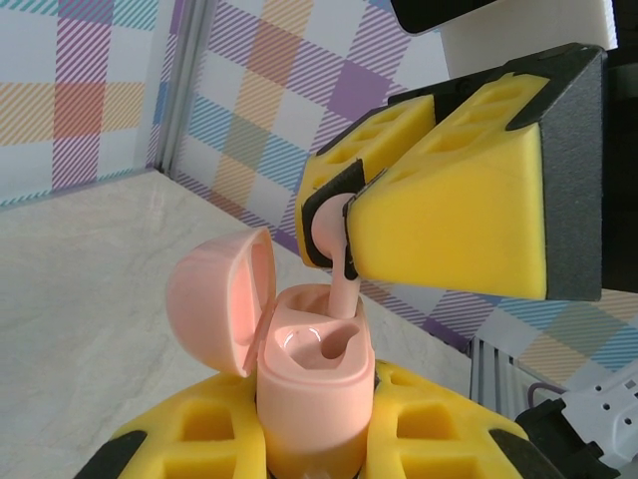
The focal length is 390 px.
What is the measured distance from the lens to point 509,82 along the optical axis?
0.10 metres

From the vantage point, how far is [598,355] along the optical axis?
0.67 m

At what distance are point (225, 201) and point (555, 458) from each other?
708mm

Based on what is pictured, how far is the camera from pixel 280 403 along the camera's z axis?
0.06 metres

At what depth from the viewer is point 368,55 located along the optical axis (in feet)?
2.12

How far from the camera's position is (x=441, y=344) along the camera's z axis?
2.224ft

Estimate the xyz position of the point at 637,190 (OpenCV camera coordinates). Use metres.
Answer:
(0.087, -0.014, 0.104)

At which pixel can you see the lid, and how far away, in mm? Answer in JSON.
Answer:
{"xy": [214, 299], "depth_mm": 68}

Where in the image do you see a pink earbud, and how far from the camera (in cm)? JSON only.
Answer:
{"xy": [340, 284], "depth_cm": 8.2}

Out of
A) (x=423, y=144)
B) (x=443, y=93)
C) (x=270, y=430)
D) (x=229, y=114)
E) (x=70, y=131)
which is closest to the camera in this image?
(x=270, y=430)

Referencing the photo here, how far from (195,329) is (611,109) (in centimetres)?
12.2

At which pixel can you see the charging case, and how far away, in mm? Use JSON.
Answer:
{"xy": [314, 394], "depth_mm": 59}

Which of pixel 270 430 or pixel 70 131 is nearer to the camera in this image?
pixel 270 430

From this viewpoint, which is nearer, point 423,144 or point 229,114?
point 423,144

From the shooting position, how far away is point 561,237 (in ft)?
0.26

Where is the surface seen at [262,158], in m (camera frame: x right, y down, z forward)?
(-0.102, -0.166, 0.788)

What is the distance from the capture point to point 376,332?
2.094 feet

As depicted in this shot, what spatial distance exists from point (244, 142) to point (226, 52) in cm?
16.9

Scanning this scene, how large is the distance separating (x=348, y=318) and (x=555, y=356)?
775 mm

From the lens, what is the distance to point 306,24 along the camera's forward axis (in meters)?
0.67
